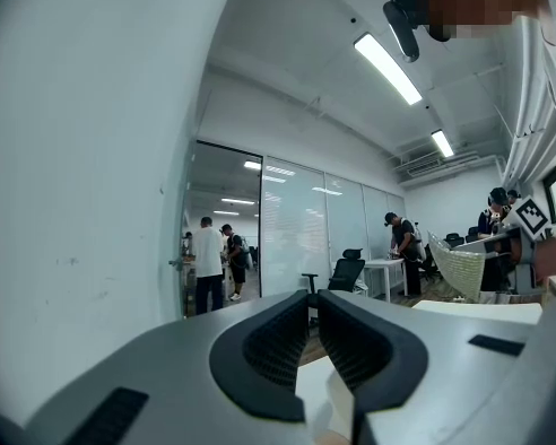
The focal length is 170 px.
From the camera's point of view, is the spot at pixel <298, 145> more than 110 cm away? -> Yes.
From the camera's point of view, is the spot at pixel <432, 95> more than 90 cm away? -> Yes.
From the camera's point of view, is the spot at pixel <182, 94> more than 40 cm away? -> Yes.
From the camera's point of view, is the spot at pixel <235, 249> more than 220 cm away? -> Yes.
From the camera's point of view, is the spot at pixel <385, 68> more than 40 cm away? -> Yes.
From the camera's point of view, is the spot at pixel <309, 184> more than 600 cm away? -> No.
